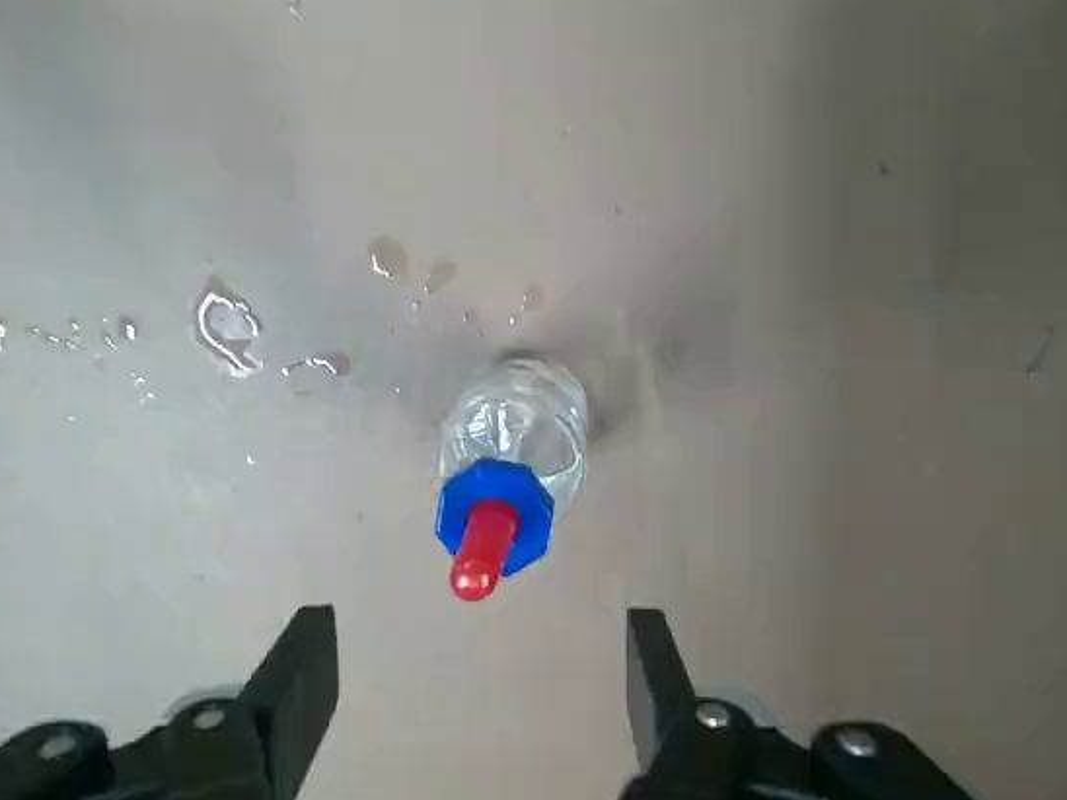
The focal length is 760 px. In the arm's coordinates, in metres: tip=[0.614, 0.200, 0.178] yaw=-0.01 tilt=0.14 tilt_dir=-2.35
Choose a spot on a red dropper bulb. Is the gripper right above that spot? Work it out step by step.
Red dropper bulb: pixel (483, 553)
Where the gripper would land: (520, 505)
Gap right in the image ≈ -0.008 m
Gap up in the image ≈ -0.005 m
Image right, in the arm's axes = (cos(yaw), sin(yaw)) = (cos(-0.01), sin(-0.01)) = (1.000, -0.010)
Image up, in the arm's axes = (-sin(yaw), cos(yaw)) = (0.010, 1.000)
Move = gap right × image right + gap up × image up = -0.008 × (1.000, -0.010) + (-0.005) × (0.010, 1.000) = (-0.008, -0.005) m
Target = tip + move = (0.614, 0.200) + (-0.008, -0.005) = (0.606, 0.195) m
Distance to move = √((-0.008)² + (-0.005)²) = 0.009 m
Lined up (within 0.02 m)? 0.009 < 0.02, so yes
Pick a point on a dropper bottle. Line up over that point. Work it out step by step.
Dropper bottle: pixel (515, 431)
Where the gripper would land: (520, 505)
Gap right in the image ≈ -0.006 m
Gap up in the image ≈ 0.011 m
Image right, in the arm's axes = (cos(yaw), sin(yaw)) = (cos(-0.01), sin(-0.01)) = (1.000, -0.010)
Image up, in the arm's axes = (-sin(yaw), cos(yaw)) = (0.010, 1.000)
Move = gap right × image right + gap up × image up = -0.006 × (1.000, -0.010) + 0.011 × (0.010, 1.000) = (-0.006, 0.011) m
Target = tip + move = (0.614, 0.200) + (-0.006, 0.011) = (0.608, 0.211) m
Distance to move = √((-0.006)² + 0.011²) = 0.013 m
Lined up already (within 0.02 m)? 0.013 < 0.02, so yes
